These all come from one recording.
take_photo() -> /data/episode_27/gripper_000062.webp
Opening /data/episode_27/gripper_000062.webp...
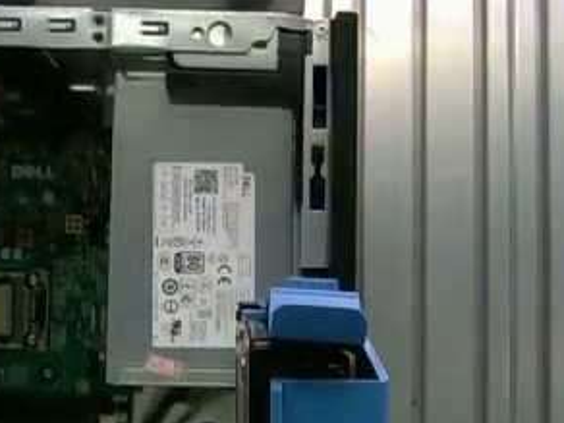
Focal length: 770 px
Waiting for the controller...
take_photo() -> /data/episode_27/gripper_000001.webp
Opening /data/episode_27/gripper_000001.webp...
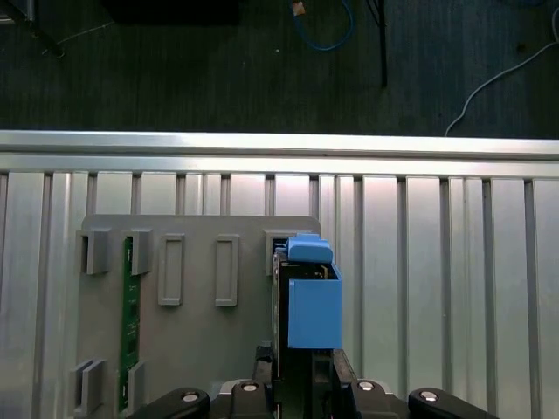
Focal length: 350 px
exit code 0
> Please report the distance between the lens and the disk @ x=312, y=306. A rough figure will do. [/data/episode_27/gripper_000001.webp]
About 5 in from the camera.
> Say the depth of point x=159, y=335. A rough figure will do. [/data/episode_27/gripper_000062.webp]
The depth is 12 in.
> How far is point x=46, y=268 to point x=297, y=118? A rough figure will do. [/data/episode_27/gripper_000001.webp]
Somewhere around 38 in.
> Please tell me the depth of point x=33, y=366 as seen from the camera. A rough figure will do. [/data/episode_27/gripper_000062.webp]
Estimated at 18 in.
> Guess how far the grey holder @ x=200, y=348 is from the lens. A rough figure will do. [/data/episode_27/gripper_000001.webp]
Close to 11 in.
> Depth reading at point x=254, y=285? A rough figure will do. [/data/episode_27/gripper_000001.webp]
Depth: 12 in.
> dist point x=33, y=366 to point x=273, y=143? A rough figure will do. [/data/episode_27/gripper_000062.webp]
I'd say 9 in.
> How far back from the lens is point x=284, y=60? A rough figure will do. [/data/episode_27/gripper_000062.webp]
About 13 in from the camera.
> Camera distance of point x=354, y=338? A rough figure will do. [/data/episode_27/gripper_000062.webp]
Close to 5 in.
